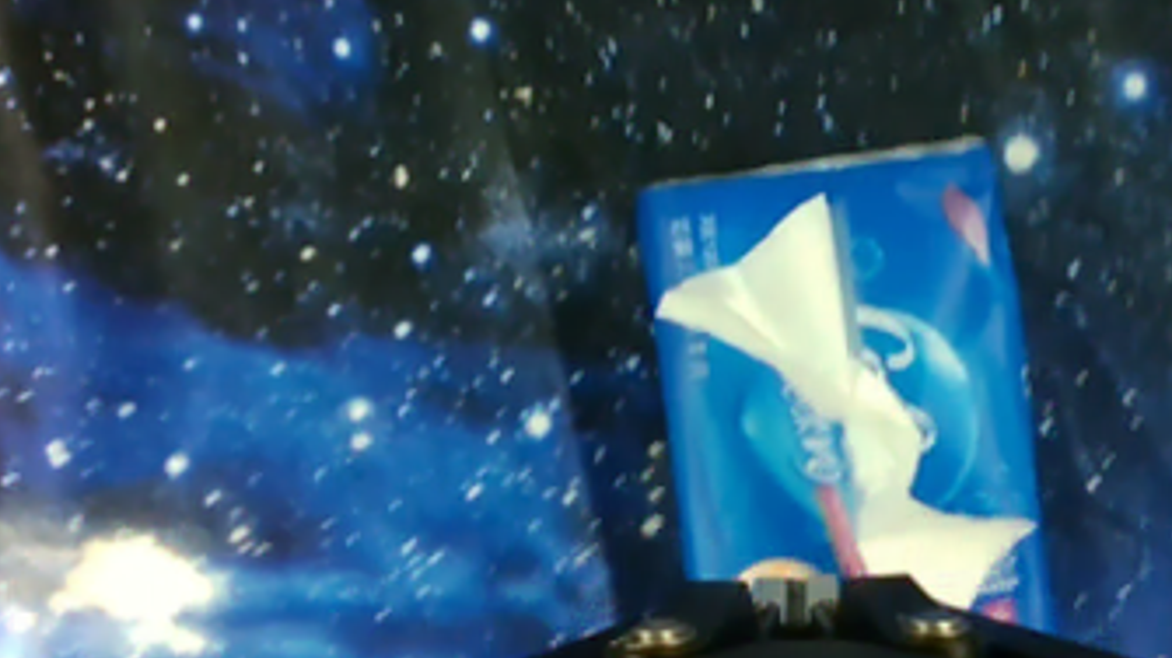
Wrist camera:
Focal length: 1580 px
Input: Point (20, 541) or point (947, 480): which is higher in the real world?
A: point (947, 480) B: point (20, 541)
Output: A
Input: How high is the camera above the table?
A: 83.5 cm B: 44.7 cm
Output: B
